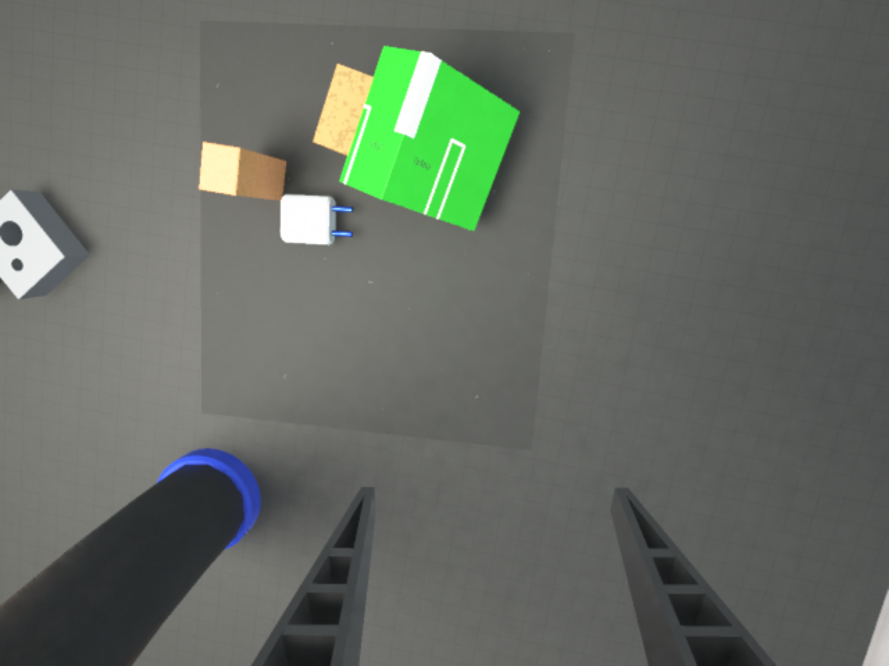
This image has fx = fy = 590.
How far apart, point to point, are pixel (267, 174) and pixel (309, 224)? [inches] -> 1.8
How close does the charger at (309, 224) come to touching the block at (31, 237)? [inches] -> 7.1
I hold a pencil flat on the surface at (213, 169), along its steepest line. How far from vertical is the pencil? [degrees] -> 90
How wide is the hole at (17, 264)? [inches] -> 0.4
